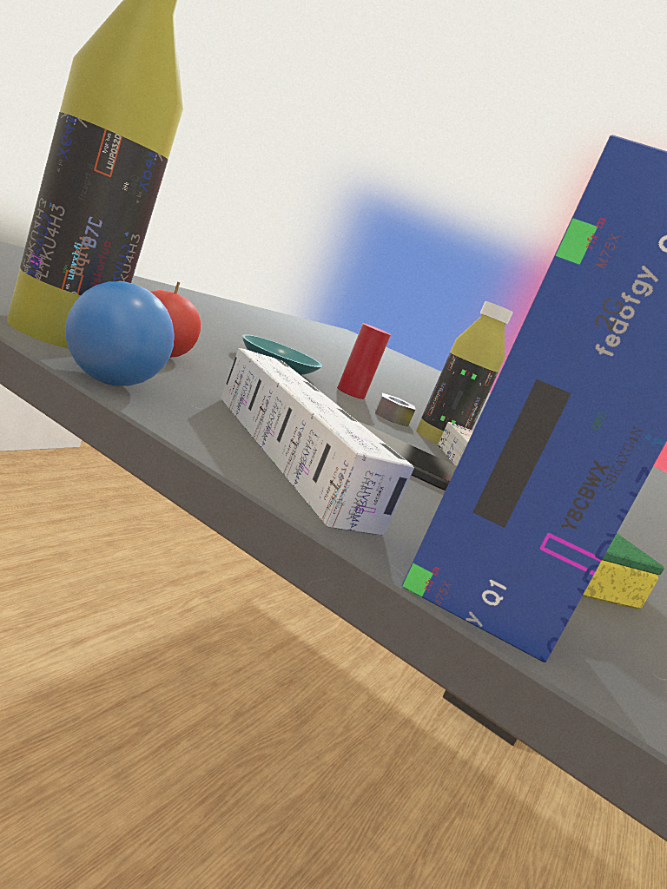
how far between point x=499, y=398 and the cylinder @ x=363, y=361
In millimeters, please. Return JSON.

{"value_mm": 457}

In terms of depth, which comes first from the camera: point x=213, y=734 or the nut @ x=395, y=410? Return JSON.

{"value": "nut @ x=395, y=410"}

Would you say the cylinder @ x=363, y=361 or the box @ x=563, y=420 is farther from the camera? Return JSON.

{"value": "cylinder"}

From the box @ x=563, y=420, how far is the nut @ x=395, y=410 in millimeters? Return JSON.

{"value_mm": 409}

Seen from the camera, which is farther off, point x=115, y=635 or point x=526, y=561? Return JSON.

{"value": "point x=115, y=635"}

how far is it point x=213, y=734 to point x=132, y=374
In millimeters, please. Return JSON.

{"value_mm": 1308}

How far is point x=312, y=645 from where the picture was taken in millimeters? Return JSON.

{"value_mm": 1980}

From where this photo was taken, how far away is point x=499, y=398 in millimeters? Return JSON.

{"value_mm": 270}

